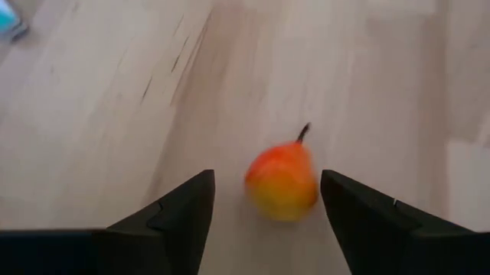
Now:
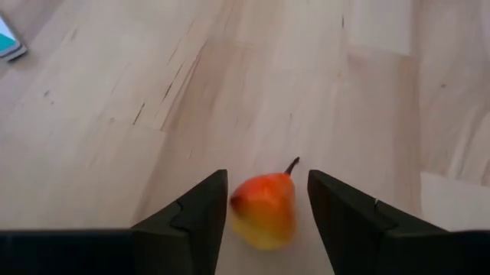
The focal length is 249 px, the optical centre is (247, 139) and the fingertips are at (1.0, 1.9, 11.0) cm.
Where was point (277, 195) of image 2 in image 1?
[290, 164]
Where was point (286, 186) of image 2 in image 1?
[300, 155]
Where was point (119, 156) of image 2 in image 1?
[128, 133]
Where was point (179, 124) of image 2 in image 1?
[189, 98]
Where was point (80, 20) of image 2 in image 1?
out of view
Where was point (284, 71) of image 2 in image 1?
[296, 39]
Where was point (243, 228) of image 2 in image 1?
[256, 199]
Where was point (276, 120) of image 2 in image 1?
[288, 89]
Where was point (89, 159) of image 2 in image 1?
[98, 137]
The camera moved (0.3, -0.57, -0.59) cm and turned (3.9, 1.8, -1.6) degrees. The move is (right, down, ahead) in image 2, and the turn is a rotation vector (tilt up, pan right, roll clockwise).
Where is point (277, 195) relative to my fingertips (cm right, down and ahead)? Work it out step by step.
In image 1: (290, 164)
Lens distortion: small
With the camera's turn undone = (290, 164) rotated by (-3.9, -1.8, 1.6) degrees = (281, 182)
Disparity in y = 182 − 195 = -13 px
Pixels from centre = 182 − 139 = 43 px
Depth = (focal length × move down − pixels from centre × move ahead) / disparity = (249 × (-0.57) − 43 × (-0.59)) / (-13) = (-141.93 − (-25.37)) / (-13) = -116.56 / (-13) = 9.0 cm
Right of the camera = (x − centre x) × depth / focal length = (277 − 247) × 9.0 / 249 = 1.1 cm
Down from the camera = (y − centre y) × depth / focal length = (195 − 139) × 9.0 / 249 = 2.0 cm
From the fingertips = (right, down, depth) − fingertips = (1.1, 2.0, 9.0) − (1.0, 1.9, 11.0) = (0.1, 0.1, -2.0) cm
Between the fingers? yes
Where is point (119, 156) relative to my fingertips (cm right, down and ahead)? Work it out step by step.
In image 1: (128, 133)
Lens distortion: small
With the camera's turn undone = (128, 133) rotated by (-3.9, -1.8, 1.6) degrees = (118, 147)
Disparity in y = 147 − 156 = -9 px, too small to triangulate
Estimated depth ≈ 13.5 cm
Right of the camera = (x − centre x) × depth / focal length = (119 − 247) × 13.5 / 249 = -6.9 cm
Down from the camera = (y − centre y) × depth / focal length = (156 − 139) × 13.5 / 249 = 0.9 cm
From the fingertips = (right, down, depth) − fingertips = (-6.9, 0.9, 13.5) − (1.0, 1.9, 11.0) = (-7.9, -1.0, 2.5) cm
Between the fingers? no
